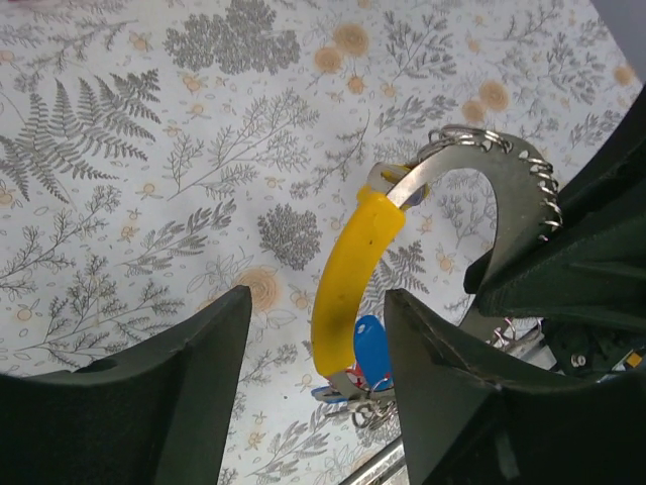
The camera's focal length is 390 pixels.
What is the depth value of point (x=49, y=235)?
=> 0.311m
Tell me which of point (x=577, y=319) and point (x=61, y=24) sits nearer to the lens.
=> Point (x=577, y=319)
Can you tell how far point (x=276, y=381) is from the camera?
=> 0.337m
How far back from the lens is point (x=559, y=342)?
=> 0.413m
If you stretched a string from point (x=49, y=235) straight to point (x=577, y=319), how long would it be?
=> 0.360m
